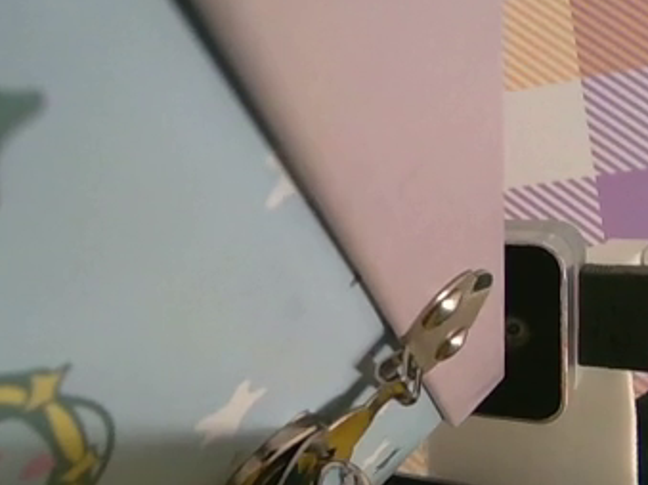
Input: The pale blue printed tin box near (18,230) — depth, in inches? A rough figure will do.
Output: Roughly 2 inches
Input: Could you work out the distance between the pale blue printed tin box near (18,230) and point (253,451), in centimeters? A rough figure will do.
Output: Roughly 4 centimeters
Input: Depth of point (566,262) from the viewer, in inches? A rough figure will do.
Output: Roughly 6 inches
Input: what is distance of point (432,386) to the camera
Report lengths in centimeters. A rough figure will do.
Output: Roughly 11 centimeters
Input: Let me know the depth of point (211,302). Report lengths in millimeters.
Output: Roughly 62 millimeters
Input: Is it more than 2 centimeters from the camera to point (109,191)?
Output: Yes
